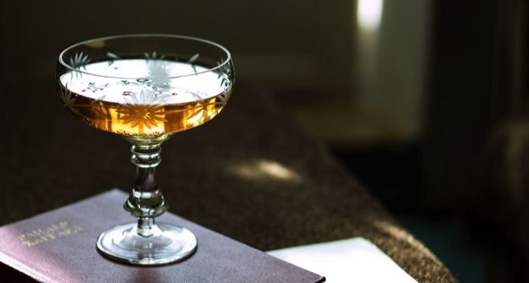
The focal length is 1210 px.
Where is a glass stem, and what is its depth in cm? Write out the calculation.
Pixel: (146, 189)
Edge pixels: (145, 236), (146, 144)
Size in pixels = √((146 - 145)² + (236 - 144)²) = 92 px
Real size ≈ 5.1 cm
Distance from the camera = focal length · real size / size in pixels = 1210 · 5.1 / 92 = 67.1 cm
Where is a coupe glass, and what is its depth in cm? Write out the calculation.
Pixel: (146, 120)
Edge pixels: (144, 34), (146, 263)
Size in pixels = √((146 - 144)² + (263 - 34)²) = 229 px
Real size ≈ 12.5 cm
Distance from the camera = focal length · real size / size in pixels = 1210 · 12.5 / 229 = 66.0 cm
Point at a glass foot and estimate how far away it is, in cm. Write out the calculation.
Pixel: (147, 246)
Edge pixels: (97, 244), (196, 244)
Size in pixels = 196 - 97 = 99 px
Real size ≈ 5.5 cm
Distance from the camera = focal length · real size / size in pixels = 1210 · 5.5 / 99 = 67.2 cm
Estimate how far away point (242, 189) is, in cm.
80.1
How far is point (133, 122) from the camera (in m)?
0.629
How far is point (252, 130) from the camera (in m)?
0.930
